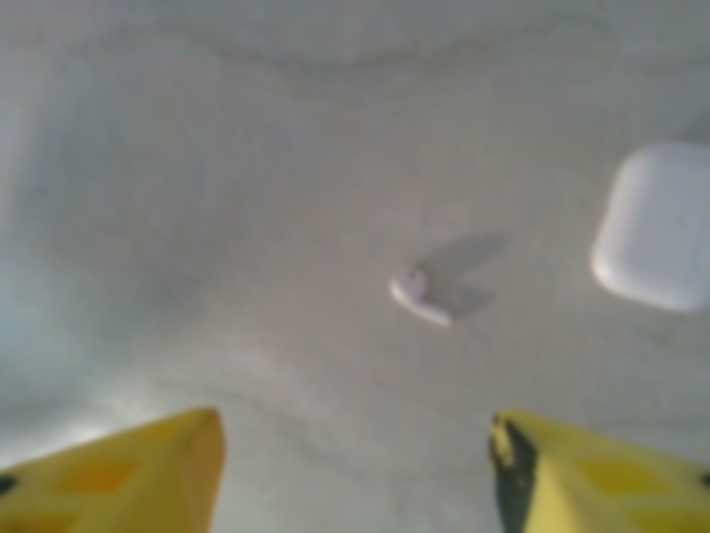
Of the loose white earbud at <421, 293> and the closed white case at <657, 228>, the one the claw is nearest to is the loose white earbud.
